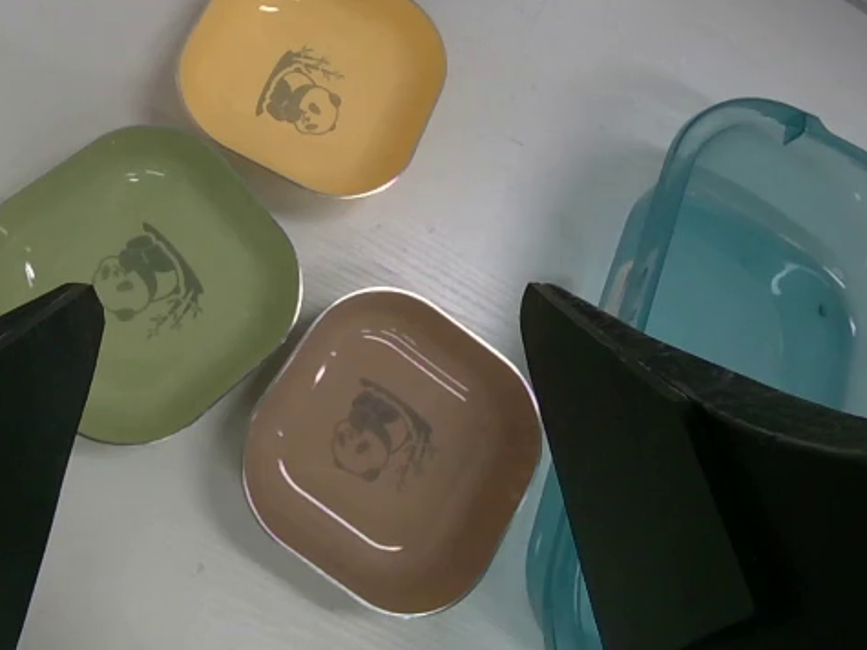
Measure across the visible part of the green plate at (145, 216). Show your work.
Physical span ≈ 14.2 cm
Edge pixels: (46, 174), (231, 386)
Apparent span = sqrt((231 - 46)^2 + (386 - 174)^2) = 281 px
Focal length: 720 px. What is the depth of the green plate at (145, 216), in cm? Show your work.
Distance from the camera = focal length * physical span / apparent span = 720 * 14.2 / 281 = 36.4 cm
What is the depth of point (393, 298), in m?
0.384
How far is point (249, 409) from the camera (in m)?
0.379
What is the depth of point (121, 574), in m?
0.344
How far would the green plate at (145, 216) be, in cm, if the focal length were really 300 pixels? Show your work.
Distance from the camera = focal length * physical span / apparent span = 300 * 14.2 / 281 = 15.2 cm
